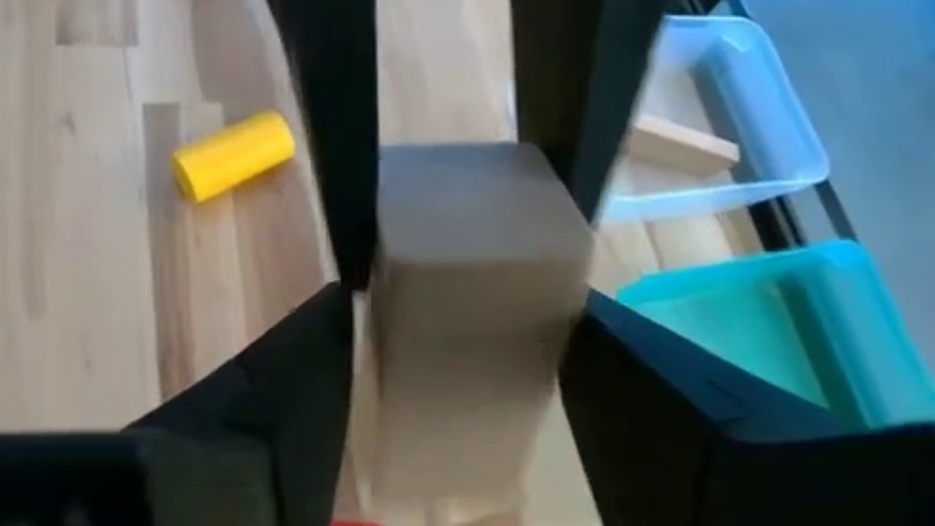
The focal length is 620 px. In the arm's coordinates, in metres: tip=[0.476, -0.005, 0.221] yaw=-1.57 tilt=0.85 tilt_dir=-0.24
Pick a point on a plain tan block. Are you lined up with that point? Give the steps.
Plain tan block: at (477, 292)
Where the gripper would land if lowered straight down: (459, 306)
Error right in the picture ≈ -0.006 m, ignoring height (the point only appears right of the landing spot because of the viewpoint)
Error up in the picture ≈ -0.006 m, ignoring height (the point only appears above the landing spot because of the viewpoint)
Picture right, in the arm's axes = (cos(yaw), sin(yaw)) = (cos(-1.57), sin(-1.57)) = (0.001, -1.000)
Picture up, in the arm's axes = (-sin(yaw), cos(yaw)) = (1.000, 0.001)
Move = error right · picture right + error up · picture up = -0.006 · (0.001, -1.000) + (-0.006) · (1.000, 0.001) = (-0.006, 0.006) m
Target = tip + move = (0.476, -0.005) + (-0.006, 0.006) = (0.470, 0.001) m
Distance to move = √((-0.006)² + 0.006²) = 0.008 m
Lined up (within 0.02 m)? 0.008 < 0.02, so yes
